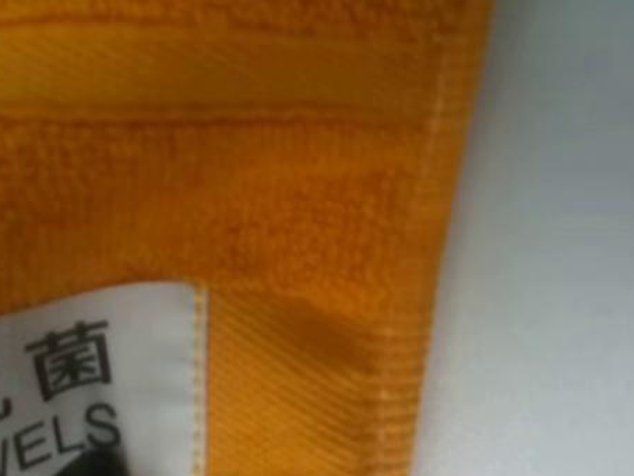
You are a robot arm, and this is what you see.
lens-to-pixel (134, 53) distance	0.10 m
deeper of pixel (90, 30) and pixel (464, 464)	pixel (464, 464)
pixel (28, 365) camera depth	0.11 m
